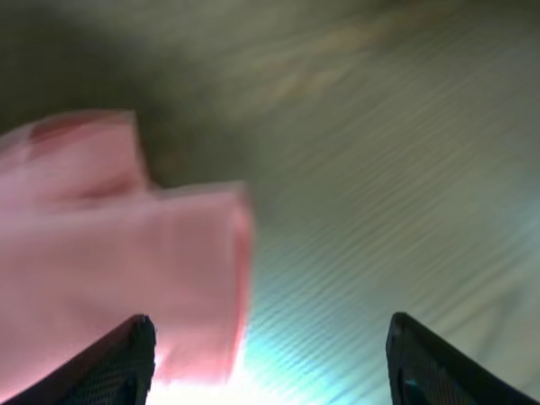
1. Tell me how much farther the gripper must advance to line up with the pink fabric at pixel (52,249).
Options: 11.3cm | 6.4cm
6.4cm
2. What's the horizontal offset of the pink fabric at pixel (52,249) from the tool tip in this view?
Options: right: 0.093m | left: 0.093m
left: 0.093m
